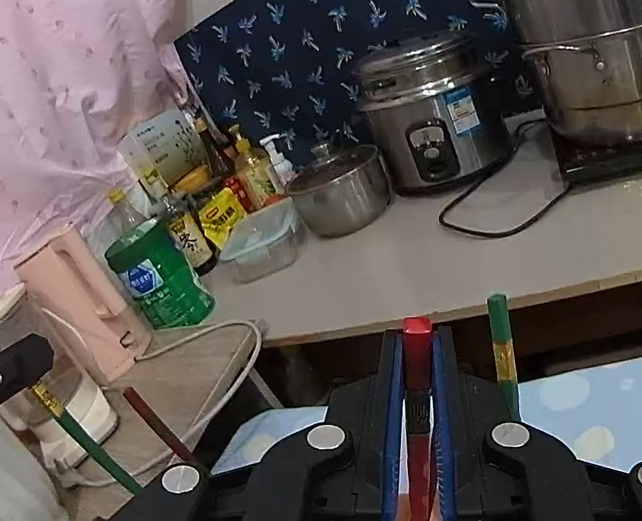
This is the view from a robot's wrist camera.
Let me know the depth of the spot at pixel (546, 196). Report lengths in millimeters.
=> Roughly 635 mm from the viewpoint.
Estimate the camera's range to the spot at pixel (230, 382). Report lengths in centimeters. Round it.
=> The camera is 58 cm from the spot at pixel (230, 382).
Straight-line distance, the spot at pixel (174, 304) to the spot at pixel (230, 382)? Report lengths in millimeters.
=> approx 241 mm
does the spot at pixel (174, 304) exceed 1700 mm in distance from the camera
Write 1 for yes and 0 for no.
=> 0
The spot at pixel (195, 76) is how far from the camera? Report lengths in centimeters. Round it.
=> Its depth is about 116 cm.
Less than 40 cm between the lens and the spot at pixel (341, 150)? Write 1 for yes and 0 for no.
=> 0
